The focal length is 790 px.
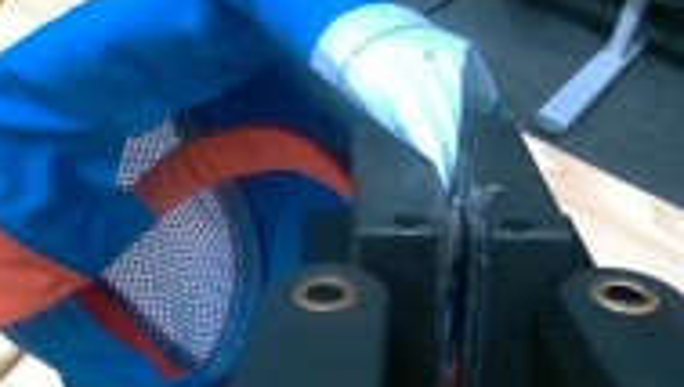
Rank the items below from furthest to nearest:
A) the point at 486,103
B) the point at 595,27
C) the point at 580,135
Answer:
the point at 595,27 → the point at 580,135 → the point at 486,103

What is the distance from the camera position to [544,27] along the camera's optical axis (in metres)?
1.86

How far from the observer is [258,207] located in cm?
16.7

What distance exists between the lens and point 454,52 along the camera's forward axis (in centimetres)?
10.4

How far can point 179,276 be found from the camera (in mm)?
171

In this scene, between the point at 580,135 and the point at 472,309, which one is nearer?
the point at 472,309

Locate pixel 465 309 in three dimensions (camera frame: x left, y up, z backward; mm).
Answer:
(-13, -12, -85)

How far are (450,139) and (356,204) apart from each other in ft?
0.06

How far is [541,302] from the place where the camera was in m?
0.08

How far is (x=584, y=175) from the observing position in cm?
53.0

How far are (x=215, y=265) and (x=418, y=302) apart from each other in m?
0.10

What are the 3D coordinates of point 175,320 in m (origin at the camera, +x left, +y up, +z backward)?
(0.036, -0.027, -0.175)

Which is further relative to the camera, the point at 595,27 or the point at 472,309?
the point at 595,27

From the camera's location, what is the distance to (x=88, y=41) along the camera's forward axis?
120 mm

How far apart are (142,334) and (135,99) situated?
2.53 inches

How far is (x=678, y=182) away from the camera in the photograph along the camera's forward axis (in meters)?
1.49

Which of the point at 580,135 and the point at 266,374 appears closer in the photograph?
the point at 266,374

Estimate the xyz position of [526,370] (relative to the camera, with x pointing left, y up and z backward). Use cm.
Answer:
(-1.9, -1.8, -8.2)

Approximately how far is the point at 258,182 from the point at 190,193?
0.56 inches

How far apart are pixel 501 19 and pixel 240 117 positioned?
1810 mm

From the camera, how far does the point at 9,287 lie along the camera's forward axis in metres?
0.14

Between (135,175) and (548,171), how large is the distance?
418 millimetres

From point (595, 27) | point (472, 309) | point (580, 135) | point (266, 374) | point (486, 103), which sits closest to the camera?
point (266, 374)
